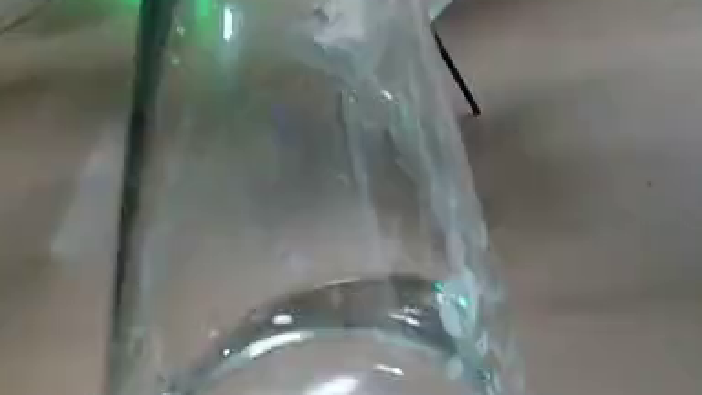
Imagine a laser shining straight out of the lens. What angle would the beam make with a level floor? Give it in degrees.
47
